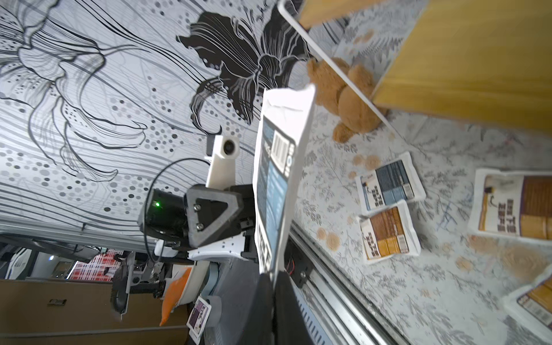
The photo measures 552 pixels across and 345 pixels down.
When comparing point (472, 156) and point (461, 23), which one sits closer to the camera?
point (461, 23)

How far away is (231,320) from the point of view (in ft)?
2.284

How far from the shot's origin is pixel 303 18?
0.217 meters

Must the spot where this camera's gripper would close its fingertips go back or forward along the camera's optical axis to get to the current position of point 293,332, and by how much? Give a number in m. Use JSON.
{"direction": "back", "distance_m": 0.035}

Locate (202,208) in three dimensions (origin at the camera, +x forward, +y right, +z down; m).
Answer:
(0.228, -0.084, 0.040)

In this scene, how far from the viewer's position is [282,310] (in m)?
0.068

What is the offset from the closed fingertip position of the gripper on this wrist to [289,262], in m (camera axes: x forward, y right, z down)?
(0.454, 0.045, 0.189)

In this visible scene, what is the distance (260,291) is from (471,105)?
0.284 m

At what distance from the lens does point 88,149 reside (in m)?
0.551

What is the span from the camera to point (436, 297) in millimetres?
301

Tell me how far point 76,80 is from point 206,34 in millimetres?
362

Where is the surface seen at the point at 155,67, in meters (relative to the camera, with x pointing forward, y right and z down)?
(0.562, -0.343, -0.285)

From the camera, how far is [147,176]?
25.24 inches

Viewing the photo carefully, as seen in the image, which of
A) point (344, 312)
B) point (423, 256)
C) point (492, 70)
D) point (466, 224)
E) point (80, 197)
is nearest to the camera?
point (492, 70)

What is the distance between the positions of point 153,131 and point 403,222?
0.696 metres

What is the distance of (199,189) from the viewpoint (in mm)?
228

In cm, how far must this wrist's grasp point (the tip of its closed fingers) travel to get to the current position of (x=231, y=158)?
21.5

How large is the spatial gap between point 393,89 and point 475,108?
10.7 cm

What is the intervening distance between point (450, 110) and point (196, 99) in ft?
2.087

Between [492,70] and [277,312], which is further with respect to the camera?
[492,70]

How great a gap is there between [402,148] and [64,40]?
0.830 m

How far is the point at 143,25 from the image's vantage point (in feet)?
1.716

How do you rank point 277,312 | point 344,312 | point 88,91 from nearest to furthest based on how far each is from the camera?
point 277,312
point 344,312
point 88,91

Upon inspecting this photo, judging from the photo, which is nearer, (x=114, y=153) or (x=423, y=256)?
(x=423, y=256)

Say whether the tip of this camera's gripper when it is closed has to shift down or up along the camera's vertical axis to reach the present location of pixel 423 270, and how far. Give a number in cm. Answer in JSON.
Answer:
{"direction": "down", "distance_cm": 10.3}

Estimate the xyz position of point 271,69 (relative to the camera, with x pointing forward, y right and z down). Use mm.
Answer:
(714, -8, -357)

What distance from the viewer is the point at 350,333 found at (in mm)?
384
